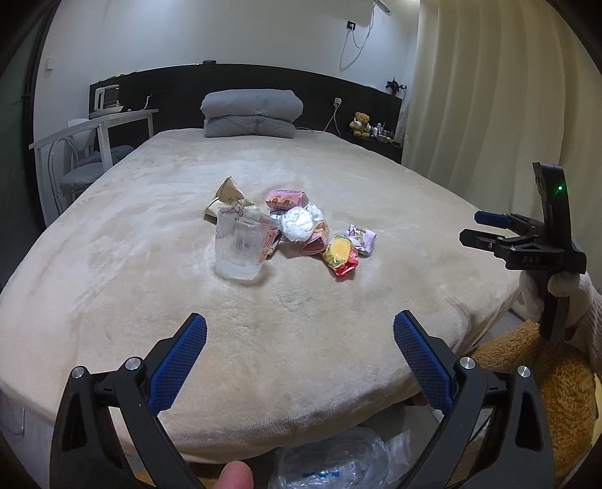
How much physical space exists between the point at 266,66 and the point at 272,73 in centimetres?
8.6

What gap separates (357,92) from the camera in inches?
71.63

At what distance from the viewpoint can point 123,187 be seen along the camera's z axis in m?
0.472

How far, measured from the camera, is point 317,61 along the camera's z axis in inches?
62.07

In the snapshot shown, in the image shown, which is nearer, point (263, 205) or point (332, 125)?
point (263, 205)

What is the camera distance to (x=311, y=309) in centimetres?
26.7

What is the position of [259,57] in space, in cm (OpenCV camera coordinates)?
(-35.9, -161.7, 141.6)

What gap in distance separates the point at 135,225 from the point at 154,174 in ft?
1.111

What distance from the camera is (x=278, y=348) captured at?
225mm

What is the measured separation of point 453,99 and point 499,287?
5.824ft

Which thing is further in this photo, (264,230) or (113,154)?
(113,154)

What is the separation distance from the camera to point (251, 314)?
0.798 ft

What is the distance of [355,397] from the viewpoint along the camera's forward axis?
212 mm

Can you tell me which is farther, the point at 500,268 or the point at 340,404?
the point at 500,268

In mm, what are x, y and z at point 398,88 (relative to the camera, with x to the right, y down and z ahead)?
(1032, -1748, 1897)

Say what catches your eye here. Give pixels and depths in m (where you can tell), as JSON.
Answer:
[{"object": "clear plastic cup", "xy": [243, 246]}, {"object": "yellow-and-red wrapper", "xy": [340, 257], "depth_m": 0.317}, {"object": "crumpled white wad", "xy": [297, 224], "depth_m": 0.322}, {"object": "pink carton", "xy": [286, 199], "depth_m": 0.367}, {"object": "pale foil packet", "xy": [362, 238], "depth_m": 0.362}, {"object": "clear plastic bag", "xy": [331, 462]}]

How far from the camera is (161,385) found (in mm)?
64

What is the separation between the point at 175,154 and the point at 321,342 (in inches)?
36.80
